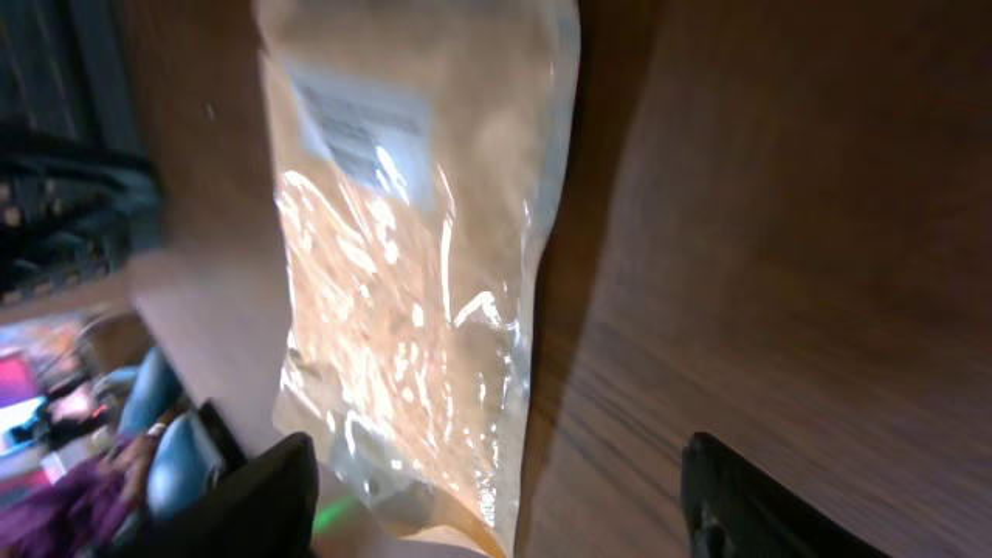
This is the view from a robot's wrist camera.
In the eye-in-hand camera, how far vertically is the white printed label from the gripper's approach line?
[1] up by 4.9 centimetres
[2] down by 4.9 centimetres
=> [1]
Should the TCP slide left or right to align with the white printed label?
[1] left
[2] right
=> [1]
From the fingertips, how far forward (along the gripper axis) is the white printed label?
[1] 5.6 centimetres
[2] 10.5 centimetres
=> [2]
